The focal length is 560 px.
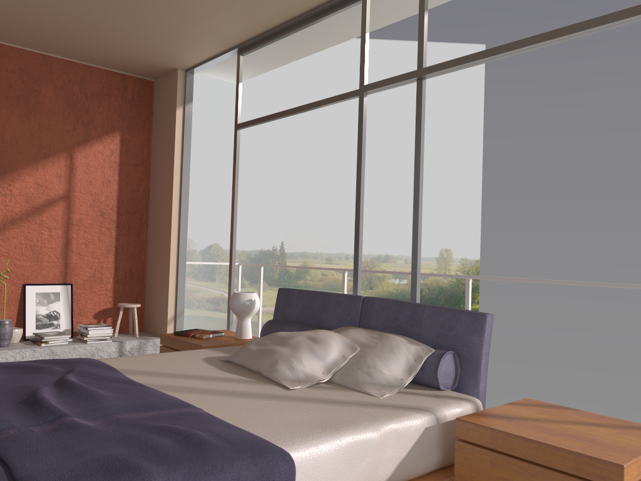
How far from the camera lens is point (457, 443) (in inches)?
86.2

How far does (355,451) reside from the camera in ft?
6.45

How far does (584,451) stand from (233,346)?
2360 millimetres

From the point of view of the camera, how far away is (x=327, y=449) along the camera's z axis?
1.89 metres

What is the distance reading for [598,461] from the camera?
1.79 m

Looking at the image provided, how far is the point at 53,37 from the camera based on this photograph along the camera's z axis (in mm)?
5221

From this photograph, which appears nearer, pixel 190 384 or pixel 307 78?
pixel 190 384

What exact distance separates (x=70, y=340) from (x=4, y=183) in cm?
165

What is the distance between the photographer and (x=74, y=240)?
5812 millimetres

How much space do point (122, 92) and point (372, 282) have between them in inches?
695

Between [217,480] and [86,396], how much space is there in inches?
34.2

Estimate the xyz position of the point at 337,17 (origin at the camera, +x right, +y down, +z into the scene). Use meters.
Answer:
(0.14, -1.84, 4.57)

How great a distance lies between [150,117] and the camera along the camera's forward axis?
6.37 metres

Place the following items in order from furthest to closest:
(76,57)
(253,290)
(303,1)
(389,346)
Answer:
(253,290), (76,57), (303,1), (389,346)

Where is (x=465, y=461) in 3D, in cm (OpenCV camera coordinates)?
(56, 86, 216)

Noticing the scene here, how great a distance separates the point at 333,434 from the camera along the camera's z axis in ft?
6.37

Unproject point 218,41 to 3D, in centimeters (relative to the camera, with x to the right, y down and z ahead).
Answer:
(-95, -185, 516)

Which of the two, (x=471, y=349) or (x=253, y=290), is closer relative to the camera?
(x=471, y=349)

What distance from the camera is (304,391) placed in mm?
2524

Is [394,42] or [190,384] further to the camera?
[394,42]

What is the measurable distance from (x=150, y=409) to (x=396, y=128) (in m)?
22.1

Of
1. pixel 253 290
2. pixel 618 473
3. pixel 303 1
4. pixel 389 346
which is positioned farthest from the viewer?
pixel 253 290

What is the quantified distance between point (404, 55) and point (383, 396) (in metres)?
22.7
